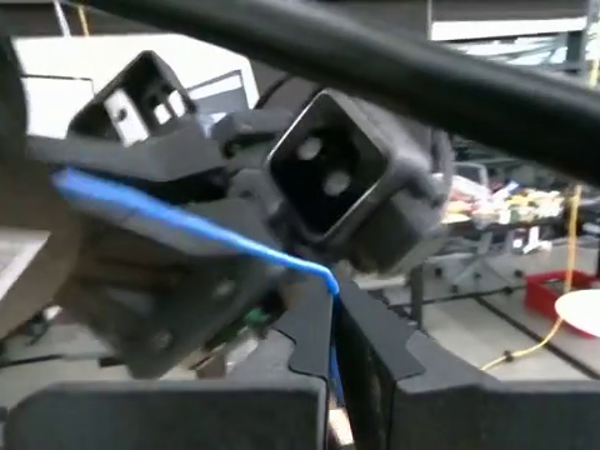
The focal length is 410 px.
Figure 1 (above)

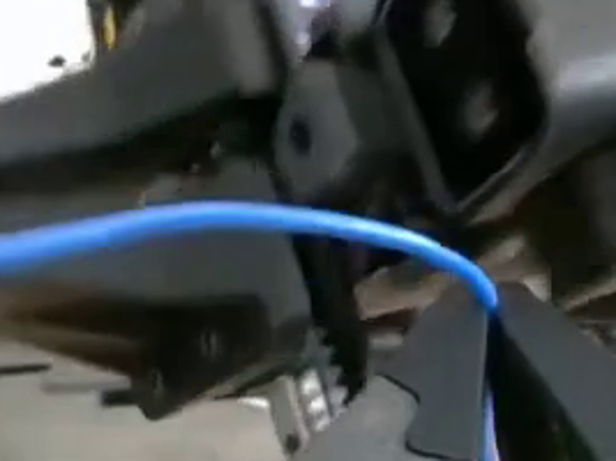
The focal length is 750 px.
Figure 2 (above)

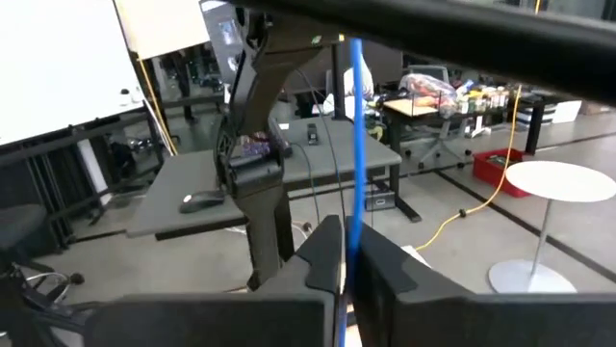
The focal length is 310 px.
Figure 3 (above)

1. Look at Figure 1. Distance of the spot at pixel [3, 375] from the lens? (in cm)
239
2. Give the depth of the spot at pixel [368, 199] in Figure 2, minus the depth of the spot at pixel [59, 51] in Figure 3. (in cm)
-207
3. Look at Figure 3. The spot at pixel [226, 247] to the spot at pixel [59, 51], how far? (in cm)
186
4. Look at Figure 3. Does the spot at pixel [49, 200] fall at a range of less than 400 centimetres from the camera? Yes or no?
Yes.
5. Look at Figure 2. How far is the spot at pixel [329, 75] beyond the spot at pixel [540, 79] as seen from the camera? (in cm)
3
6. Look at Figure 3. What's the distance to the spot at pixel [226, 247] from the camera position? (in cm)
224
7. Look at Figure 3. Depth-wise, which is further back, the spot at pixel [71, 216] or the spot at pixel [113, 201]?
spot at pixel [113, 201]
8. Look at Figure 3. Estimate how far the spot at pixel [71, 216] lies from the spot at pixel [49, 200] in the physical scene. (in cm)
33
